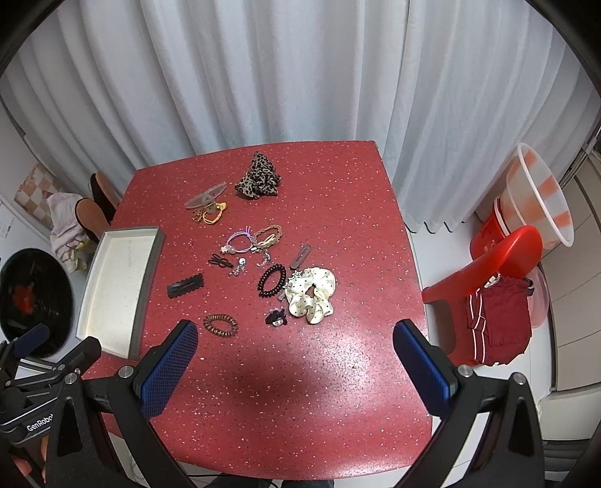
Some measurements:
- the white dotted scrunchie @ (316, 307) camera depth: 33 cm
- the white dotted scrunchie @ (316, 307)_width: 7 cm
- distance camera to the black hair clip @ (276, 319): 35 cm
